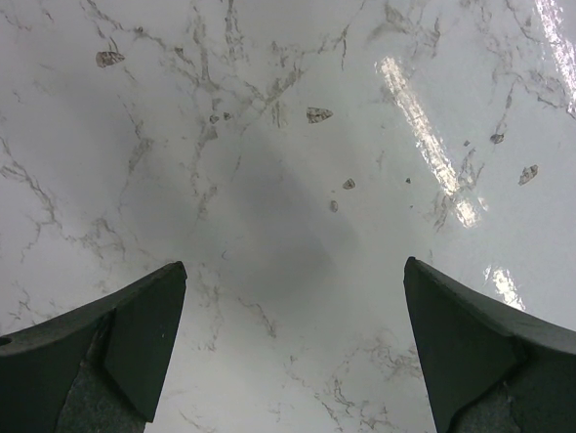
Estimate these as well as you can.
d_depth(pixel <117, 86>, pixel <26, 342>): 7.9 centimetres
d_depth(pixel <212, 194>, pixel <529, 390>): 10.2 centimetres
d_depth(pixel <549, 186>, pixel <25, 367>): 11.6 centimetres
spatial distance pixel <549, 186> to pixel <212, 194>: 15.9 centimetres
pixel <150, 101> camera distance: 15.7 centimetres
